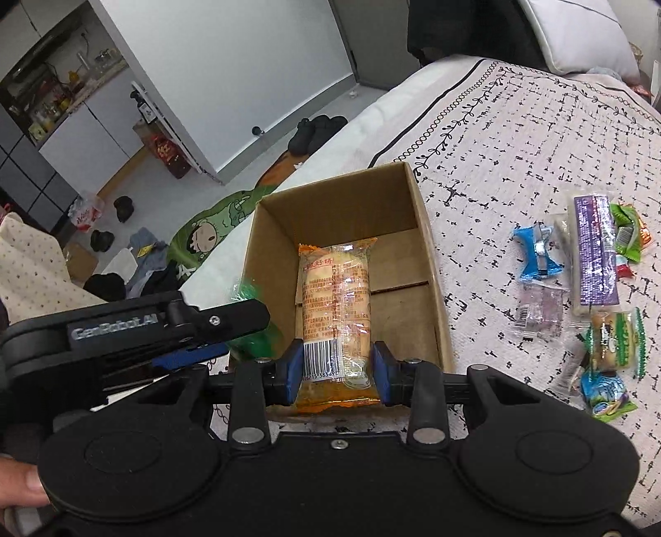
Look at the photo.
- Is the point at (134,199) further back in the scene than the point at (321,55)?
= yes
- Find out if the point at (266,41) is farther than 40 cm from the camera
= yes
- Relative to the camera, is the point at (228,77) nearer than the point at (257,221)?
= no
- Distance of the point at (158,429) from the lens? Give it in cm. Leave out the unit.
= 5.1
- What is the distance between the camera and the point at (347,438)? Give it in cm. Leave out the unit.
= 5.8
